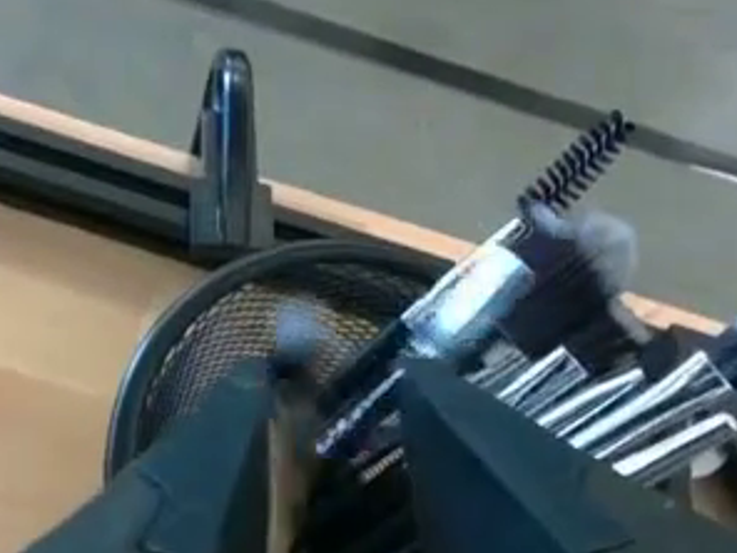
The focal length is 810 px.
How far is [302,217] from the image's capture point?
0.25 m

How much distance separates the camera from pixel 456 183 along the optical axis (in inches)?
57.72

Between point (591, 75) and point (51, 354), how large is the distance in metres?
1.69

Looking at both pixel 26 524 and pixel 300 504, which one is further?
pixel 26 524

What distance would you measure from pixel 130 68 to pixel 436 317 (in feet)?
4.47

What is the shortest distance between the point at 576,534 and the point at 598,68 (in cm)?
181.3

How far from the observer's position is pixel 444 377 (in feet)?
0.33

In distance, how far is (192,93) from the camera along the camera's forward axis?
4.529ft

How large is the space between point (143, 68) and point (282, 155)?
0.29 metres

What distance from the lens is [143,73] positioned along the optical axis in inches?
53.80

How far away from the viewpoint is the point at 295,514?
122 mm

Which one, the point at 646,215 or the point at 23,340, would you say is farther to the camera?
the point at 646,215

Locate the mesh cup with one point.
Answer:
(205,330)

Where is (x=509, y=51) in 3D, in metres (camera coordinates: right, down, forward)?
(0.283, -0.464, 1.702)

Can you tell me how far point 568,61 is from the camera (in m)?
1.75

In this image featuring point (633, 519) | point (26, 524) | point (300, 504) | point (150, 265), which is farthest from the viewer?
point (150, 265)

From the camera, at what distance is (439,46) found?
1.65m

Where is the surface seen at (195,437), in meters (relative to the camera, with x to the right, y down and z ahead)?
(-0.017, 0.016, 0.078)
